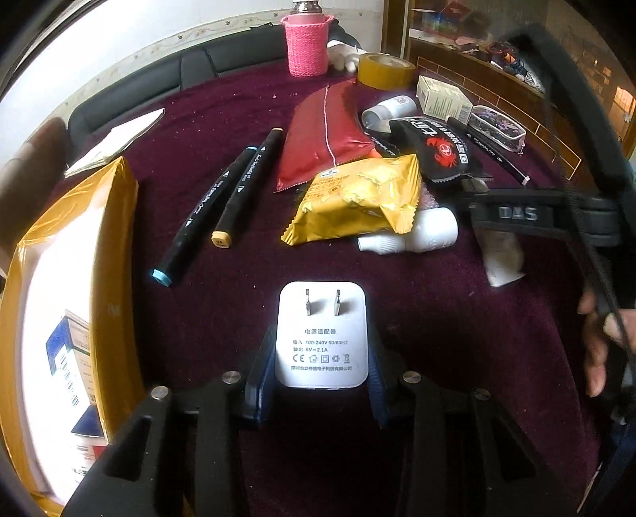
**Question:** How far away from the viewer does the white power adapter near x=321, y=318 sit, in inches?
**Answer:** ~3.8 inches.

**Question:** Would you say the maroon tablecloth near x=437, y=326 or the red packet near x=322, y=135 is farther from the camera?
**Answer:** The red packet.

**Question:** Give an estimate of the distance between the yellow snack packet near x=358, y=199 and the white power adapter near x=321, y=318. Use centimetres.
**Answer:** ~6.1 centimetres.

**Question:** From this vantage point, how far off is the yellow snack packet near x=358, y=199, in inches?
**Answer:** ~4.6 inches.

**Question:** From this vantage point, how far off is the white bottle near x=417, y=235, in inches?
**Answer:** ~5.3 inches.

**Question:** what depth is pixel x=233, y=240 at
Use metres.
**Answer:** ~0.154 metres.

